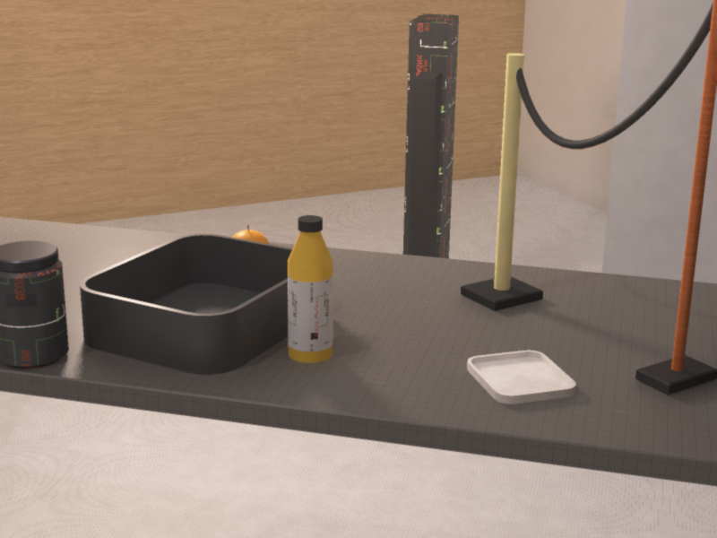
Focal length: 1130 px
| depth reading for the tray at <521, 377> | 1.35m |
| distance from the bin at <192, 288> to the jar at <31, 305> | 0.33m |
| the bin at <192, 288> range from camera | 1.63m |
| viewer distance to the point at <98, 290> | 1.47m |
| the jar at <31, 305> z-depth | 1.34m |
